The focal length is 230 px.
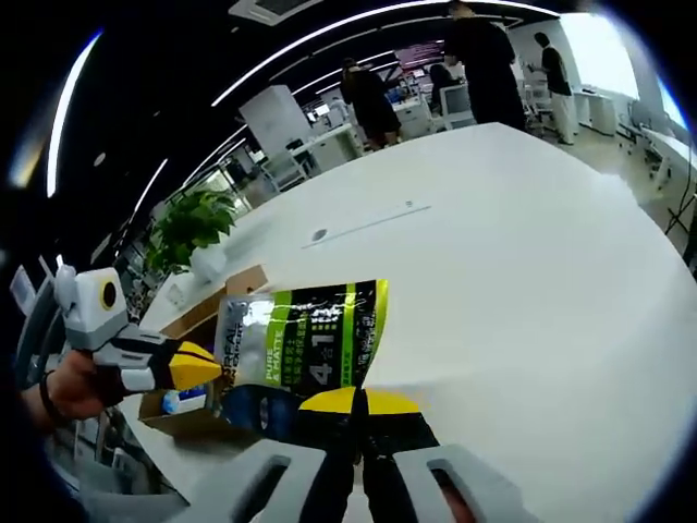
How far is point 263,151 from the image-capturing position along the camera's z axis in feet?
15.153

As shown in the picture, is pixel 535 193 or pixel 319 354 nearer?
pixel 319 354

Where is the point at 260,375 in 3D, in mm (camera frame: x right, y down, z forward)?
(-75, 73, 154)

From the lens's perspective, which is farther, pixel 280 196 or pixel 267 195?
pixel 267 195

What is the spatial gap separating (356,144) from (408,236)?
3.268 meters

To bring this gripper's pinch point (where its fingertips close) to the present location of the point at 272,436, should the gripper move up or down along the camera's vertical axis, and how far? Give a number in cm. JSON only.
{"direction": "down", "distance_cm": 5.8}

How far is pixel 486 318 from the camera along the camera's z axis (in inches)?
8.59

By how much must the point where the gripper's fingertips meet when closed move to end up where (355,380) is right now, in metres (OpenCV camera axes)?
(-0.013, 0.005, 0.001)

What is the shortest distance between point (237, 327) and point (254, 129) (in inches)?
232.01

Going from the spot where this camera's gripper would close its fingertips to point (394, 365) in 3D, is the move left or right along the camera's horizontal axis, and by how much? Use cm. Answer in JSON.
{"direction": "right", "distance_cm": 2.7}

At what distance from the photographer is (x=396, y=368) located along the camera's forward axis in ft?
0.745

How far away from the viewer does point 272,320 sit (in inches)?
6.66

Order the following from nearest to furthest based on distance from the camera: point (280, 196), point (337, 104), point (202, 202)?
point (202, 202) < point (280, 196) < point (337, 104)

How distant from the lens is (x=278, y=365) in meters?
0.151

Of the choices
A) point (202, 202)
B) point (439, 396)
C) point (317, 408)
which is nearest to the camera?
point (317, 408)

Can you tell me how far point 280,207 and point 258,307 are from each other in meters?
0.813

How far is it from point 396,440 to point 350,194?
0.641 m

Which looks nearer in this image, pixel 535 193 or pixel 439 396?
pixel 439 396

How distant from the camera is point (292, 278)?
0.442m

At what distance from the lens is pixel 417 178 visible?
1.723ft

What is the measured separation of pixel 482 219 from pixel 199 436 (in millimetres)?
581

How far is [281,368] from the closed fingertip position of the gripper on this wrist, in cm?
7.0

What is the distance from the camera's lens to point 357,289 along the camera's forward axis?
155 mm

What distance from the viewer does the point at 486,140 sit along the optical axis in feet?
1.832

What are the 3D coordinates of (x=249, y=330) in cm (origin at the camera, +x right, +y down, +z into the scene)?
(-9.0, 4.2, 17.3)

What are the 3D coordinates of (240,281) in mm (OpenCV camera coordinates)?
(-190, 3, 334)

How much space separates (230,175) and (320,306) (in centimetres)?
626.3
